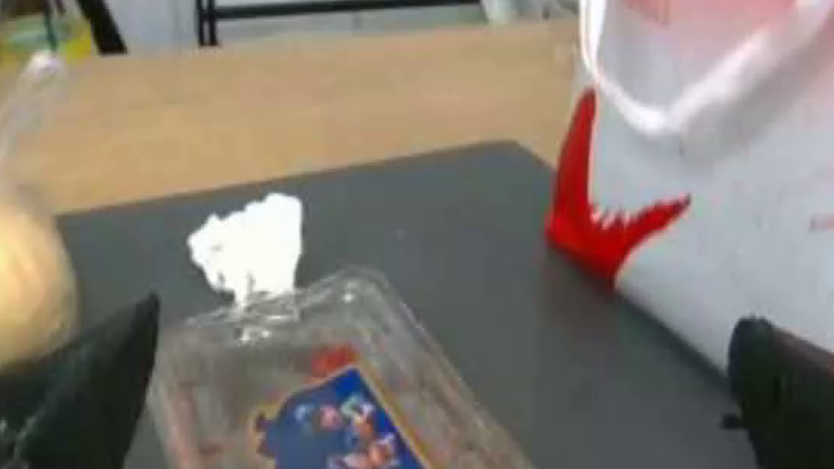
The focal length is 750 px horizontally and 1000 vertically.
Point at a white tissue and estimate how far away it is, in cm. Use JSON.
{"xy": [249, 250], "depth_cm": 38.6}
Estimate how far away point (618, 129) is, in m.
0.361
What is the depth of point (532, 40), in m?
0.811
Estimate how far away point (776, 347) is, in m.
0.113
